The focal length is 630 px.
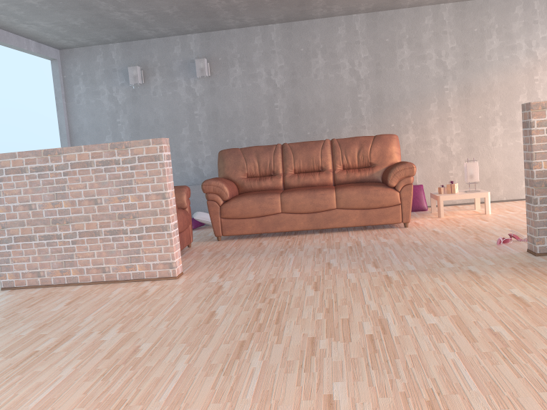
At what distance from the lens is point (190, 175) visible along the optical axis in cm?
835

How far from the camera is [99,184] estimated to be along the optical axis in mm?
4704

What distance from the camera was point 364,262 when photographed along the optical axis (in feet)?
15.7

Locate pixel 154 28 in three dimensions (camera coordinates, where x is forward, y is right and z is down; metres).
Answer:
(7.59, -1.43, -2.11)

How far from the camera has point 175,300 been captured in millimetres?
4015

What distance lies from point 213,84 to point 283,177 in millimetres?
1776

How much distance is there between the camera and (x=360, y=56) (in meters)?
8.03

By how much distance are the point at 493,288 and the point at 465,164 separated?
3688 mm

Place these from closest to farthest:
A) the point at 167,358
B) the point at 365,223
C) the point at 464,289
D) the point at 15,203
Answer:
the point at 167,358, the point at 464,289, the point at 15,203, the point at 365,223

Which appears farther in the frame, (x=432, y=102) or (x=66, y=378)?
(x=432, y=102)

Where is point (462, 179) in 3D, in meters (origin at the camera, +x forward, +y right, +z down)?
(8.06, 2.36, -0.32)

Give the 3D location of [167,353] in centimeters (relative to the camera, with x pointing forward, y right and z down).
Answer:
(291, -49, 69)

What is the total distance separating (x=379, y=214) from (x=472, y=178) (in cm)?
135

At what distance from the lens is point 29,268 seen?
481 centimetres

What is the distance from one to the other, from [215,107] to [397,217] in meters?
3.02

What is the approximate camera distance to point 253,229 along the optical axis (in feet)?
21.6

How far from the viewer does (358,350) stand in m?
2.75

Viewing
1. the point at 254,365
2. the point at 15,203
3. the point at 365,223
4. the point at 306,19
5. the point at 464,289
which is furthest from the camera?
the point at 306,19

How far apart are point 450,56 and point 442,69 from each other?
18 cm

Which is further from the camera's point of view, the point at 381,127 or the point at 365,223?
the point at 381,127

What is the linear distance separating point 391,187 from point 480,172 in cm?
211

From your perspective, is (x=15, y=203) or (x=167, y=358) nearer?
(x=167, y=358)

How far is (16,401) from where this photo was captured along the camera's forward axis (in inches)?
95.9
